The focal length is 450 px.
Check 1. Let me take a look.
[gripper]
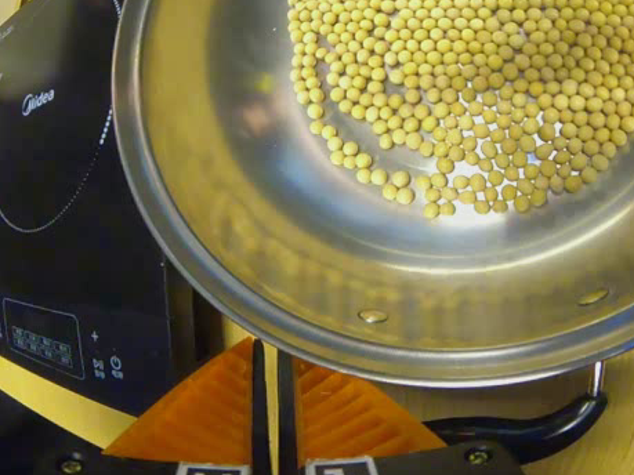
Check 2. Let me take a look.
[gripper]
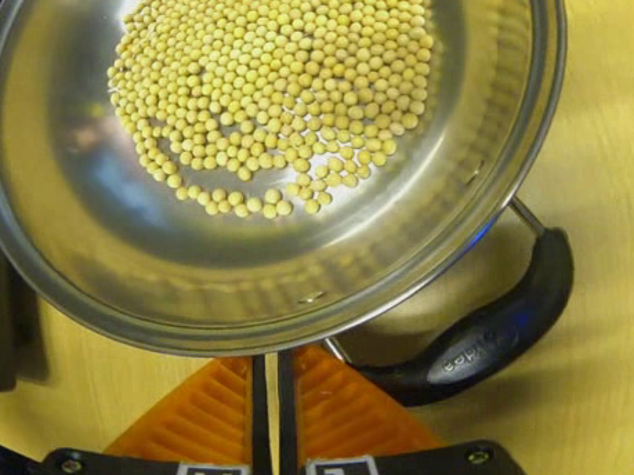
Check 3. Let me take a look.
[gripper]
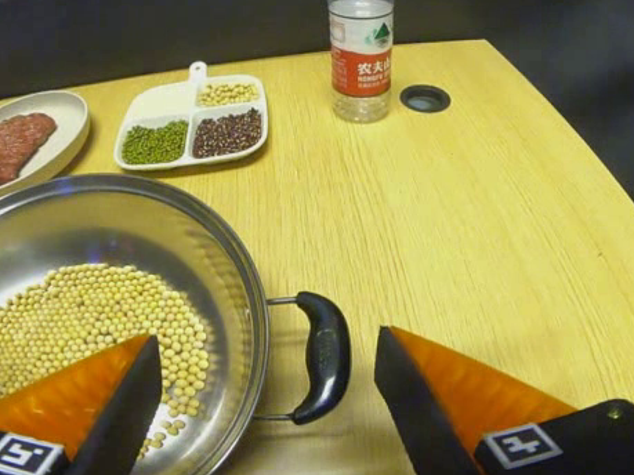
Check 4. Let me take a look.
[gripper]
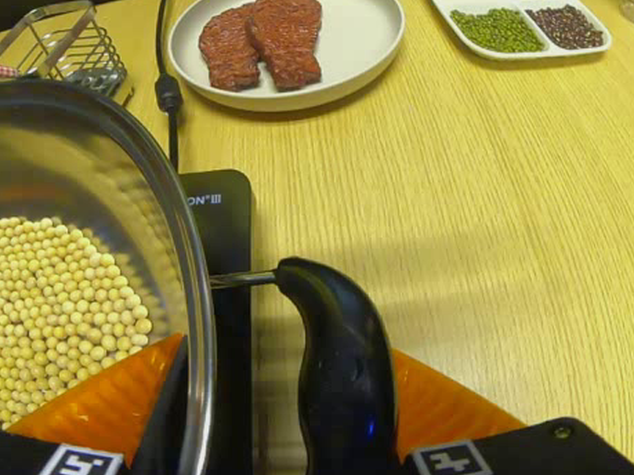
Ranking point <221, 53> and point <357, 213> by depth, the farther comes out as point <221, 53>.
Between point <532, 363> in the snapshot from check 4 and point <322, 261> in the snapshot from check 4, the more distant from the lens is point <322, 261> in the snapshot from check 4.
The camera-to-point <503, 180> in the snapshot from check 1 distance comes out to 15.6 cm.
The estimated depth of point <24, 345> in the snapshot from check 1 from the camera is 27.4 cm.
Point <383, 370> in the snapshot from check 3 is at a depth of 15.3 cm.
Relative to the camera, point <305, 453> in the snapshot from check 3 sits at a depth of 23.0 cm.
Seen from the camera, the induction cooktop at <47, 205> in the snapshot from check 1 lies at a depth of 25.2 cm.
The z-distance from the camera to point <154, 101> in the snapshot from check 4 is 33.2 cm.
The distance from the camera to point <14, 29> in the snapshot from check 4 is 24.4 cm.
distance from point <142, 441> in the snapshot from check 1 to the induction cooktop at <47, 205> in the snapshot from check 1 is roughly 22.6 cm
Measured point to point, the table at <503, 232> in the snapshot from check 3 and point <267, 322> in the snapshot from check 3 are 20.8 cm apart.
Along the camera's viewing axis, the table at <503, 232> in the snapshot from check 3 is 32.6 cm out.
